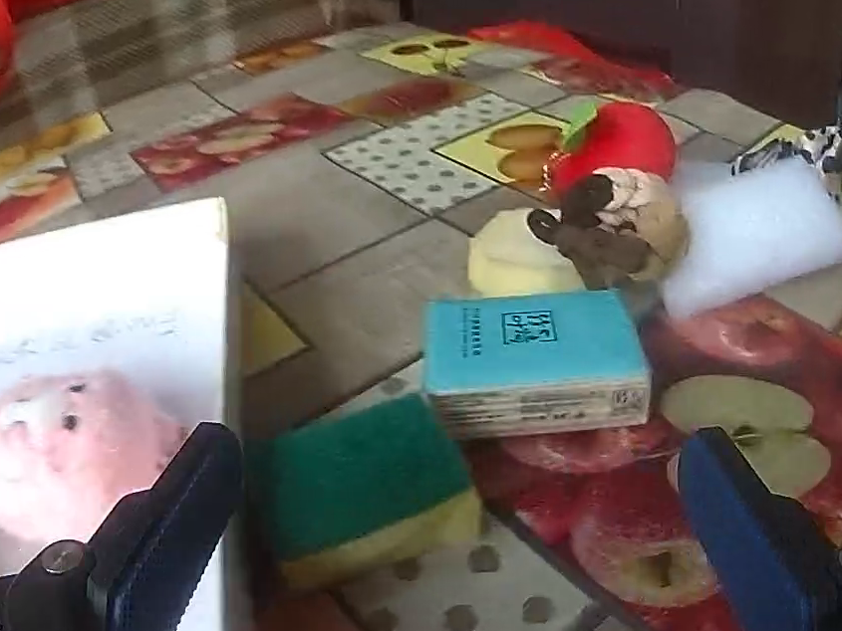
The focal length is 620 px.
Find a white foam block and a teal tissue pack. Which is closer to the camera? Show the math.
White foam block: pixel (755, 245), depth: about 23.1 cm
Teal tissue pack: pixel (531, 364), depth: about 19.1 cm
Compare the depths: 19.1 < 23.1
Closer to the camera: teal tissue pack
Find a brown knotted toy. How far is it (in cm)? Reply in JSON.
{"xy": [616, 225], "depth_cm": 23.0}
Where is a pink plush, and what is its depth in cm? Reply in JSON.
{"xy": [69, 454], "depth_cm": 14.1}
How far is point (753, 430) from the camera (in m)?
0.193
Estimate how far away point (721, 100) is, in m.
0.452
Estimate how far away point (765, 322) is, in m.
0.237
